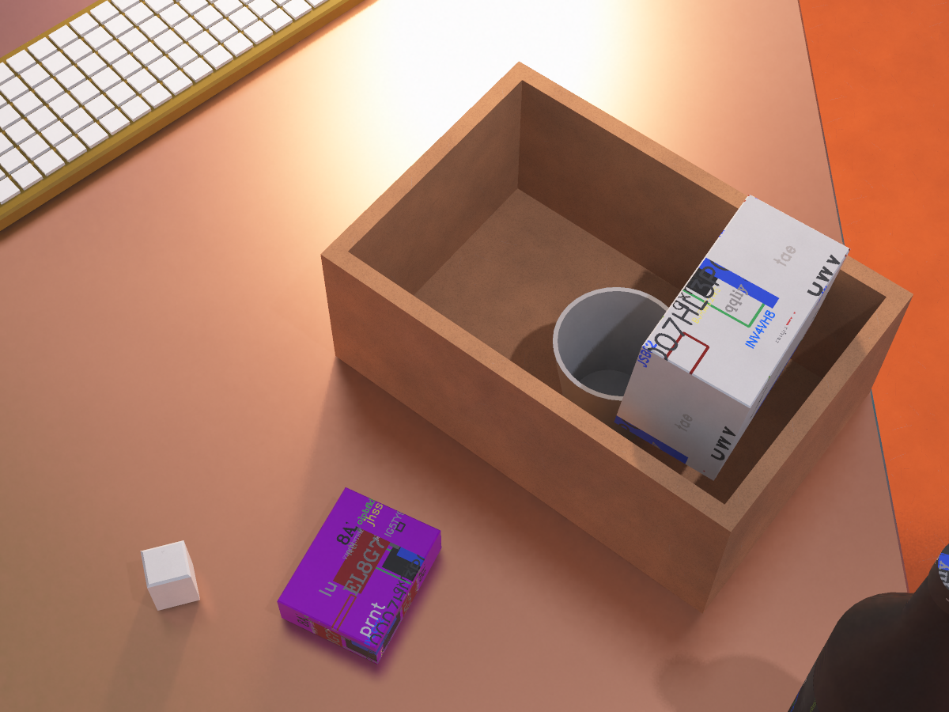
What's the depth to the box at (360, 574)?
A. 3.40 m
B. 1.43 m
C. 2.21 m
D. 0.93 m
D.
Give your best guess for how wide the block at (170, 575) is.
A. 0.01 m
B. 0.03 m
B.
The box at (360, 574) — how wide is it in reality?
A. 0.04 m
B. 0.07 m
B.
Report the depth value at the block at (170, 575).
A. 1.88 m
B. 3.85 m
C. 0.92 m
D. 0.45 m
C.
